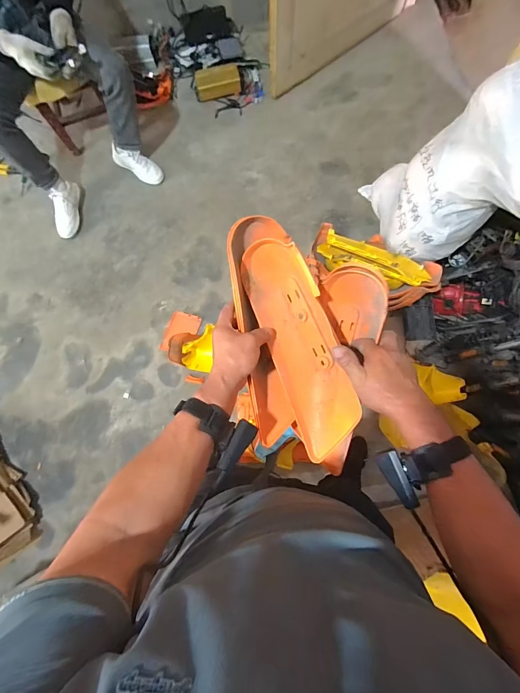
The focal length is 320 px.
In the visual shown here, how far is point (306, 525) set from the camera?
351 millimetres

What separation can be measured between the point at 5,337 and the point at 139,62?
55.02 inches

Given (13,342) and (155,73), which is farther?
(155,73)

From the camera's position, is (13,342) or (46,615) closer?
(46,615)

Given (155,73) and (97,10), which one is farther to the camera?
(155,73)

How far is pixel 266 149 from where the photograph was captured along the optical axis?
1466mm

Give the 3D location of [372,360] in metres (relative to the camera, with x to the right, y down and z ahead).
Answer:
(0.148, 0.019, 0.418)

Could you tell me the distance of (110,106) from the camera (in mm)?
1195

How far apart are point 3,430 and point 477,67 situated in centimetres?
289.5

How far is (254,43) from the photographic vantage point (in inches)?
59.20

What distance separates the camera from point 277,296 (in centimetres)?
50.7

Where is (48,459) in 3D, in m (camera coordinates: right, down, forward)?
(-0.869, 0.463, 1.302)

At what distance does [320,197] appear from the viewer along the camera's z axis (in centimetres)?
143.3

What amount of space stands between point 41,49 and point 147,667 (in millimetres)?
1485

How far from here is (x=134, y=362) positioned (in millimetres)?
1307

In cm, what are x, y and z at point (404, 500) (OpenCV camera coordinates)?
(17.4, 18.5, 38.0)

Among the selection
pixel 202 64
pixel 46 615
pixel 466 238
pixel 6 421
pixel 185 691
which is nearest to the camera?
pixel 185 691

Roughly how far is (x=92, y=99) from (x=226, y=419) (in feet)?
5.622

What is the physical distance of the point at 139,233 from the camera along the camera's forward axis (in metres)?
1.489

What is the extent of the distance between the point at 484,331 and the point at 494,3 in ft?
5.476

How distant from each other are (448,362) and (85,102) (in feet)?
6.234

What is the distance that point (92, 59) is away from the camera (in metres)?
1.035

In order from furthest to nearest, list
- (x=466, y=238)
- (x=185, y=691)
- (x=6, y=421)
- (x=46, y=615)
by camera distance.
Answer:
(x=6, y=421), (x=466, y=238), (x=46, y=615), (x=185, y=691)
